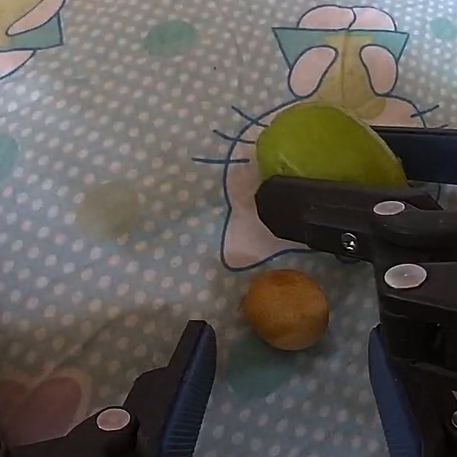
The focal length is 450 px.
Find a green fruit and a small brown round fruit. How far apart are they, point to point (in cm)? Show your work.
Green fruit: pixel (311, 141), depth ~ 13.3 cm
Small brown round fruit: pixel (283, 305), depth ~ 12.3 cm
Difference across the image ~ 4.8 cm
Depth difference = 13.3 - 12.3 = 1.0 cm
Distance = sqrt(difference across the image**2 + depth difference**2) = sqrt(4.8**2 + 1.0**2) = 4.9 cm
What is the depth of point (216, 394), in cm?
12.1
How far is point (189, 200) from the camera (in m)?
0.141
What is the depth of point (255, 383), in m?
0.125
